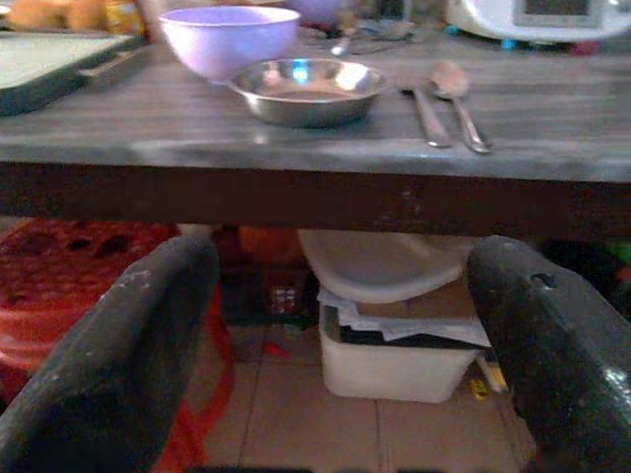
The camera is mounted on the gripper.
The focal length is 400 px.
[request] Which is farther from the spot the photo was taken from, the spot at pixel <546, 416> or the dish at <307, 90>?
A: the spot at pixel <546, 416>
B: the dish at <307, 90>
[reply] B
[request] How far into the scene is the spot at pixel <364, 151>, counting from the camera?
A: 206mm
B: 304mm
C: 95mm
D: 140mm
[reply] B
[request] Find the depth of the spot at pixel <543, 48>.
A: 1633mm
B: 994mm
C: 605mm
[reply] C
